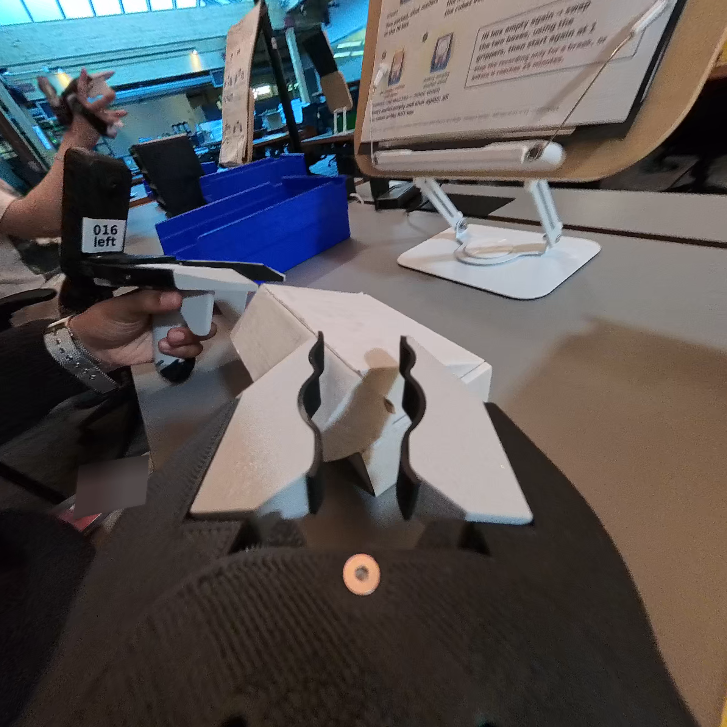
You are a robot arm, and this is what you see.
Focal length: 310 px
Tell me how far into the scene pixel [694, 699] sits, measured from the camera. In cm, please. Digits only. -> 11.9
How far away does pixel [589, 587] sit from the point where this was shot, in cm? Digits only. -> 5.2
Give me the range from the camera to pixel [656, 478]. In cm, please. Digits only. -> 17.9
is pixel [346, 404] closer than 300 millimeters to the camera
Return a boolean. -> True
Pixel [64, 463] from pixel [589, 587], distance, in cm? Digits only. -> 181.4
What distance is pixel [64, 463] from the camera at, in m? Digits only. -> 1.272
